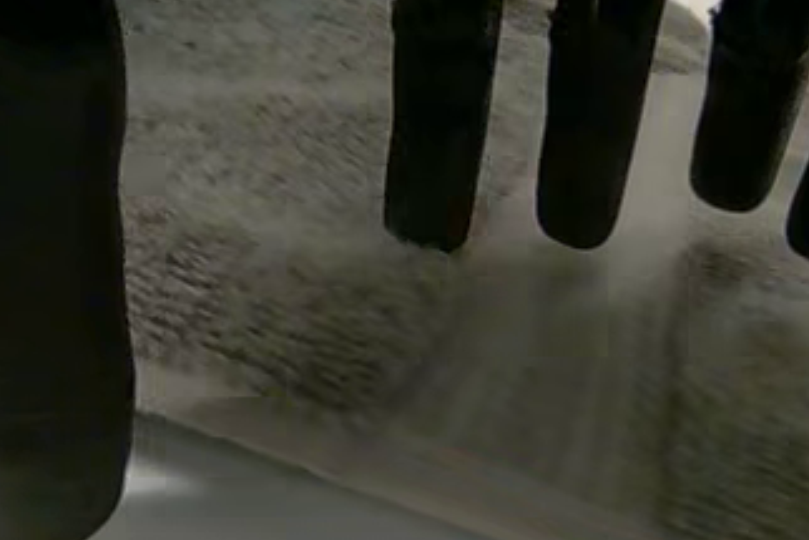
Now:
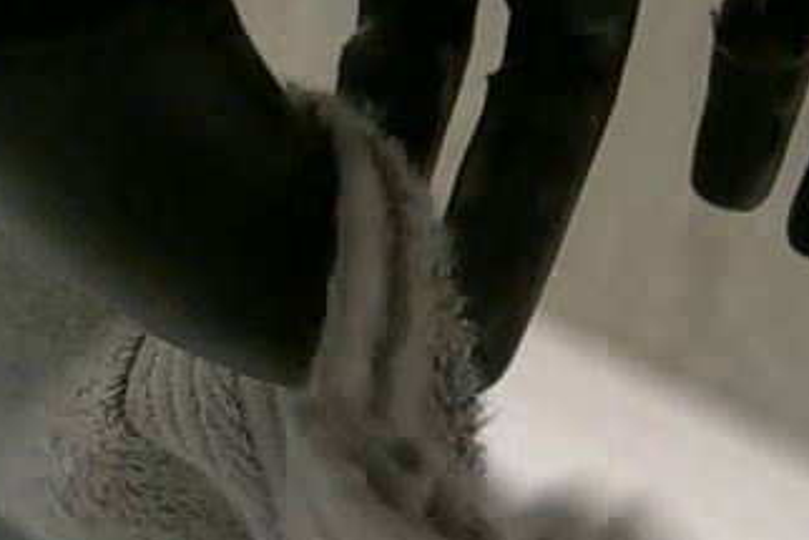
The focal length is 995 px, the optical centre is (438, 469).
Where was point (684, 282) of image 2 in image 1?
out of view
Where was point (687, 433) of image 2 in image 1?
out of view
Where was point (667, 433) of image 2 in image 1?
out of view
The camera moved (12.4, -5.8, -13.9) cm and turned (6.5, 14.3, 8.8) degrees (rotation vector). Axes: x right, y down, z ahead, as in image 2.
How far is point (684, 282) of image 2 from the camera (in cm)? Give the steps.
Match in image 1: out of view, so can't triangulate
Estimated depth ≈ 72.3 cm
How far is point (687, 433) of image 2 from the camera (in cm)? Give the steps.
Match in image 1: out of view, so can't triangulate
Estimated depth ≈ 70.0 cm
